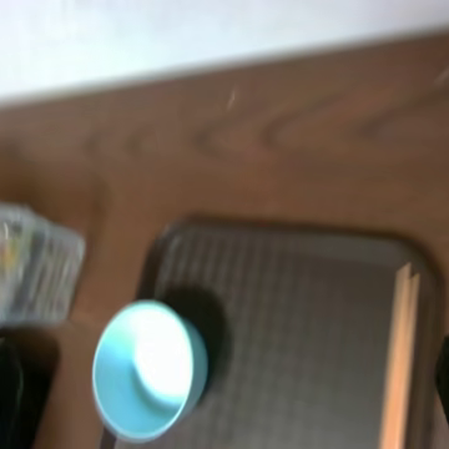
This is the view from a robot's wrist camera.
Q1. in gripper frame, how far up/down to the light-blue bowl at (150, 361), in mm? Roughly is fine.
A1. down 245 millimeters

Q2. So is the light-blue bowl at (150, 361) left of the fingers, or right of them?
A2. left

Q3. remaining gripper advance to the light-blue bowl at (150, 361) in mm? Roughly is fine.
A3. 261 millimeters

